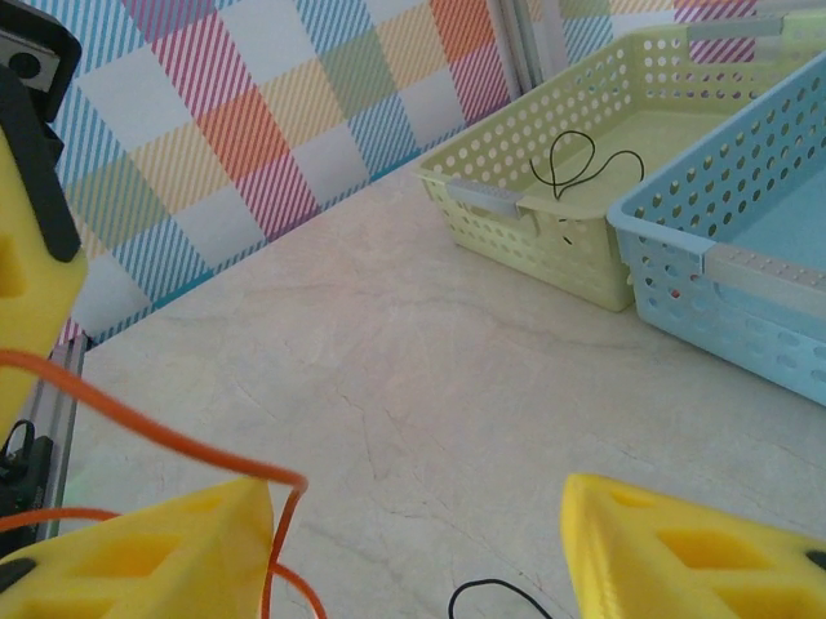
One statement says the blue basket at <762, 271> is right of the image centre; another says it is left. Which should be accepted, the first or the second?
the first
Moving the blue basket at <762, 271> which way, right or left, would make it less off-centre in the picture?
left
